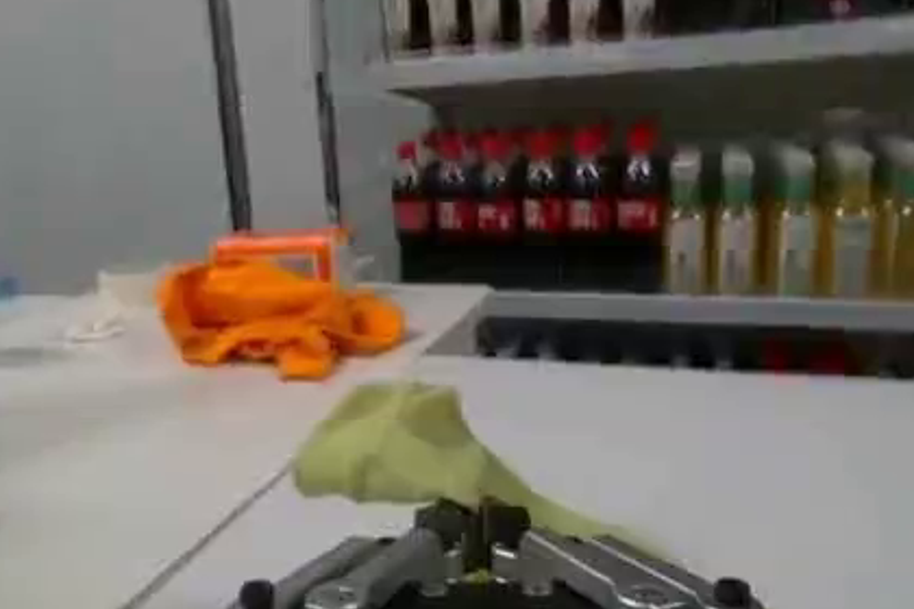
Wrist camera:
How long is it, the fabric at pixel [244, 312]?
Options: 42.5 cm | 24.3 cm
24.3 cm
